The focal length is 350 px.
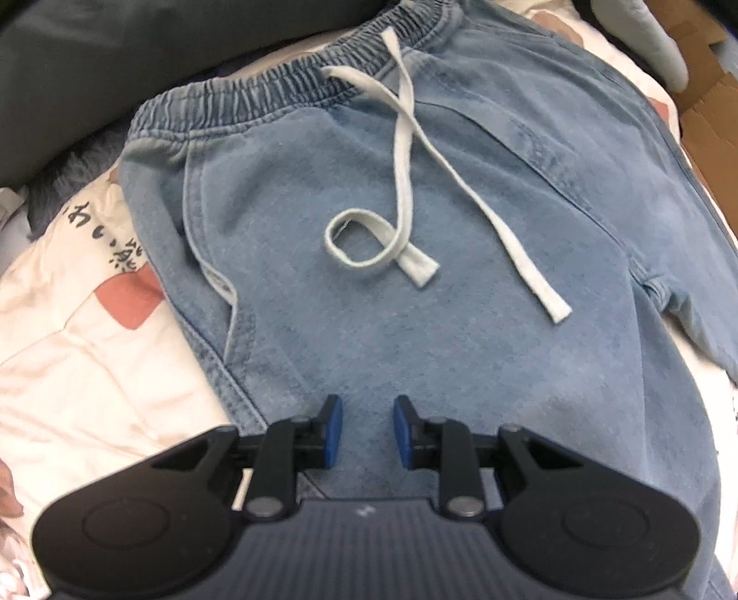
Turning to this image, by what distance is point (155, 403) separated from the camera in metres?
0.146

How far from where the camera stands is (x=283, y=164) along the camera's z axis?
164 mm

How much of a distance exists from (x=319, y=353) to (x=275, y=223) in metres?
0.070

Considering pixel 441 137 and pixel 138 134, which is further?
pixel 441 137

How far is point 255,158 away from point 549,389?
196 mm

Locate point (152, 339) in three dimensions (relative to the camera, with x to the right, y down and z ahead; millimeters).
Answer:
(-110, 6, 154)

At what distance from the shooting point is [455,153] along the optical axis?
186mm

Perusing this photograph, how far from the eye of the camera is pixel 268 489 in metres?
0.066

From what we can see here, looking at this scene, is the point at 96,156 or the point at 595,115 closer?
the point at 96,156

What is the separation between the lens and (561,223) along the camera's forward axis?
0.597 feet

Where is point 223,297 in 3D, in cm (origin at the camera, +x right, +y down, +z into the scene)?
(-6.6, -1.5, 15.2)

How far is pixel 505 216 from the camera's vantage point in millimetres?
182

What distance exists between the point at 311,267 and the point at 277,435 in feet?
0.316

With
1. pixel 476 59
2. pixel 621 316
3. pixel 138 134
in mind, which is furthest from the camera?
pixel 476 59

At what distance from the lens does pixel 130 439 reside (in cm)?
14.3

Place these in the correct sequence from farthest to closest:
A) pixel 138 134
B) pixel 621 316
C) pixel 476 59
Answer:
1. pixel 476 59
2. pixel 621 316
3. pixel 138 134

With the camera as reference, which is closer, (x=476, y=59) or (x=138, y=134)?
(x=138, y=134)

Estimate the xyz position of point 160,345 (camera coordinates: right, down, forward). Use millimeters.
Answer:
(-105, 8, 154)

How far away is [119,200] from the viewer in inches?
6.51

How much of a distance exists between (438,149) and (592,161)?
0.136m

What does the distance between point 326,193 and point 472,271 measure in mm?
90

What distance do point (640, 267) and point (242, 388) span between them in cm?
27.6

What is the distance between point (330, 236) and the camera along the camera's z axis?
0.541ft
